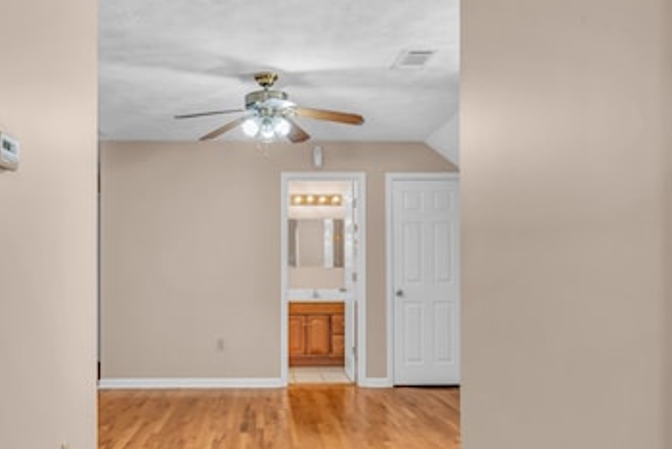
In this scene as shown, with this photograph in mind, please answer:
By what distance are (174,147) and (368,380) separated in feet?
9.26

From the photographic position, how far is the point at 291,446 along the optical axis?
3.86 m

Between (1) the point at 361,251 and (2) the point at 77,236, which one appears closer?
(2) the point at 77,236

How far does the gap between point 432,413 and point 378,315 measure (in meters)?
1.25

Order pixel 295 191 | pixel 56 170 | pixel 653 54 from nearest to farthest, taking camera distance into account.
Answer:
pixel 653 54
pixel 56 170
pixel 295 191

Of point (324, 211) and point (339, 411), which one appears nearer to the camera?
point (339, 411)

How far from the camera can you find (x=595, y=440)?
125 centimetres

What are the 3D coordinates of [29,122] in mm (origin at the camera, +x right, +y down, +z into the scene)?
(-962, -320, 1943)

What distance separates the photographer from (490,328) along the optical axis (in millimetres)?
1852

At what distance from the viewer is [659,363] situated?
1.08m

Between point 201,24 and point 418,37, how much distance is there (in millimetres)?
1135

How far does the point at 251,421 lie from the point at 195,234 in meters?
2.01

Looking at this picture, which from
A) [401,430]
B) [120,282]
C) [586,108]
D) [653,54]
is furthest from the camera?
[120,282]

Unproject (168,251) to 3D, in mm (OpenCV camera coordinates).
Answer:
(-1567, 254, 5819)

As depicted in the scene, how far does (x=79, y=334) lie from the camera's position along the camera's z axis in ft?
7.92

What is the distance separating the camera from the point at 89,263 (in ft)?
8.46

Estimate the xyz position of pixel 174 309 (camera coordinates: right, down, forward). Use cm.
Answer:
(-151, 79, 578)

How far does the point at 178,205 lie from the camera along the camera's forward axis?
5.86 m

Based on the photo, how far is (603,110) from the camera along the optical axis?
50.6 inches

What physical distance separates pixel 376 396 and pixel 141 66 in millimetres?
3363

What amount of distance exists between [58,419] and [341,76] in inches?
108

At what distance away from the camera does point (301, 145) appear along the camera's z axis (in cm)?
601

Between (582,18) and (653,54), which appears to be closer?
(653,54)
